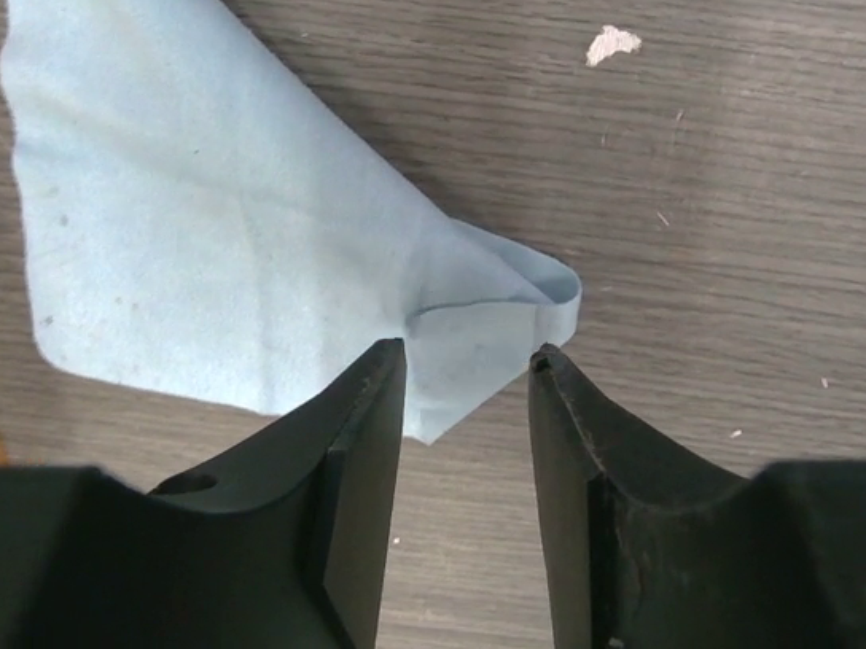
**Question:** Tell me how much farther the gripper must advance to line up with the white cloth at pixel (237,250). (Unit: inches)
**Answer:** 0.8 in.

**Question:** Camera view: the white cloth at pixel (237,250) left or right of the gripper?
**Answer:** I'd say left.

